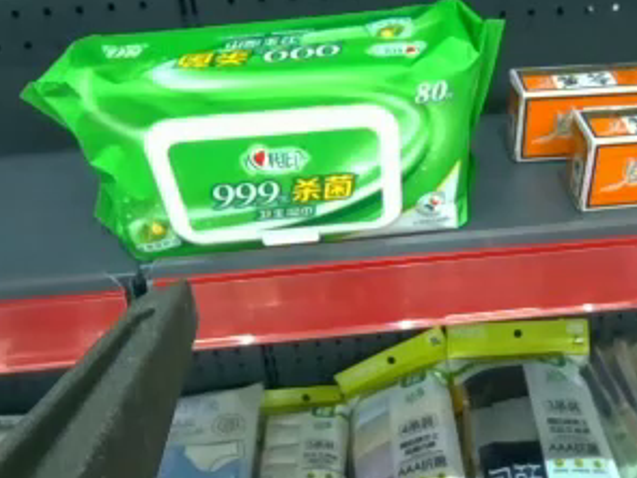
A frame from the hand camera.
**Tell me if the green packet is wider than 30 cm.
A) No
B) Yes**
A

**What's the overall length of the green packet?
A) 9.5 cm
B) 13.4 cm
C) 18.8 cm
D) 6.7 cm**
C

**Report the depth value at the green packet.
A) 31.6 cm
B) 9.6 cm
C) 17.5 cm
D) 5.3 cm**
A

